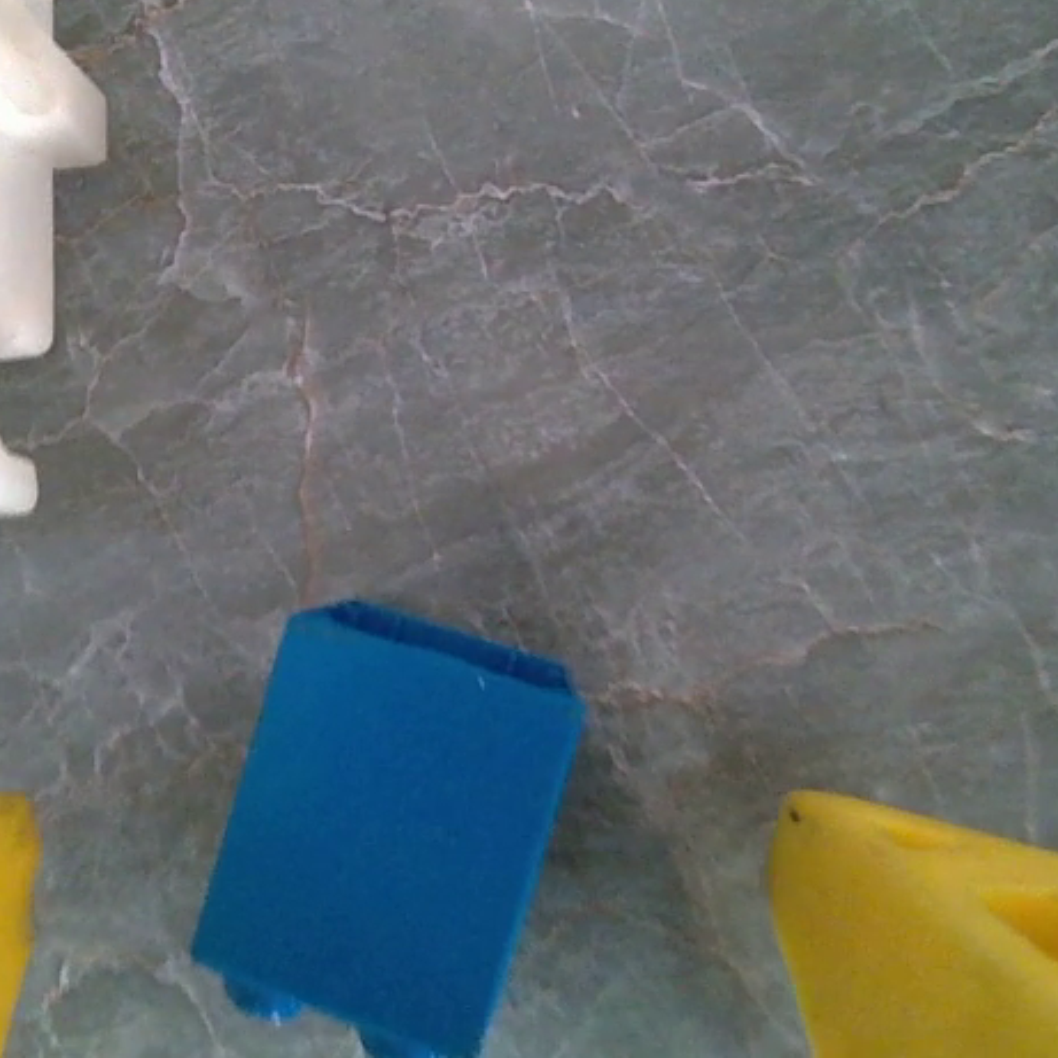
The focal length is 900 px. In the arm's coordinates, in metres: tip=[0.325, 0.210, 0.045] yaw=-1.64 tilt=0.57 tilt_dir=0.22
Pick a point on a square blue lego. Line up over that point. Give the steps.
Square blue lego: pixel (416, 742)
Going straight down, the gripper lands at: (405, 837)
Offset right in the picture ≈ 0.001 m
Offset up in the picture ≈ 0.010 m
Picture right, in the arm's axes = (cos(yaw), sin(yaw)) = (cos(-1.64), sin(-1.64)) = (-0.069, -0.998)
Picture up, in the arm's axes = (-sin(yaw), cos(yaw)) = (0.998, -0.069)
Move = offset right · picture right + offset up · picture up = 0.001 · (-0.069, -0.998) + 0.010 · (0.998, -0.069) = (0.010, -0.002) m
Goal = tip + move = (0.325, 0.210) + (0.010, -0.002) = (0.335, 0.208) m
Distance to move = √(0.010² + (-0.002)²) = 0.010 m
Lined up already (within 0.02 m)? 0.010 < 0.02, so yes
